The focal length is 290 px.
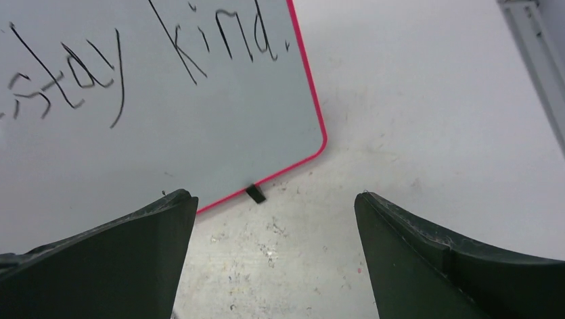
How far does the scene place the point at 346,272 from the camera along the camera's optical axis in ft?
1.089

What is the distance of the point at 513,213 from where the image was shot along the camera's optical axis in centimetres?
33.8

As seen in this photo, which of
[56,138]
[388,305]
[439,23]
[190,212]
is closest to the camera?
[388,305]

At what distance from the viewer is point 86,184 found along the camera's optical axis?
0.961 ft

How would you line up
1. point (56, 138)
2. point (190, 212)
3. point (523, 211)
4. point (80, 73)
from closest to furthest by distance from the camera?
point (190, 212) → point (80, 73) → point (56, 138) → point (523, 211)

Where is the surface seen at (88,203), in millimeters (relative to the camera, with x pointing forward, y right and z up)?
(305, -205, -46)

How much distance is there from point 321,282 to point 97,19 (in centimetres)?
32.7

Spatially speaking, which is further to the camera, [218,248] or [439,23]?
[439,23]

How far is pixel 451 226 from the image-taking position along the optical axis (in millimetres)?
340

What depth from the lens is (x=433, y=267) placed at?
0.075 m

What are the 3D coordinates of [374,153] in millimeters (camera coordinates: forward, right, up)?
(388, 121, 8)

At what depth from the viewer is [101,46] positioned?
9.12 inches

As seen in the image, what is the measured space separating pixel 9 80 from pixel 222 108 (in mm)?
169

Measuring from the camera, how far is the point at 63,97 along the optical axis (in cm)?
24.2

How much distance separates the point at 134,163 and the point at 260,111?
0.458ft

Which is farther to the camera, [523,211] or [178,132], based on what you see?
[523,211]

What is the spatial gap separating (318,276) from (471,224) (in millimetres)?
188

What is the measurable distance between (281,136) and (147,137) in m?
0.142

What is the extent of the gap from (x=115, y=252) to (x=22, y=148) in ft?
0.848

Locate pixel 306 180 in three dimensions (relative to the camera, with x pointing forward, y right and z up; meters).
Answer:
(0.383, 0.031, -0.028)

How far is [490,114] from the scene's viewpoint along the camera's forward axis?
1.288 ft

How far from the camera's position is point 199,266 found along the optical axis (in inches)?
13.90

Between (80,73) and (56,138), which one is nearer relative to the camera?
(80,73)
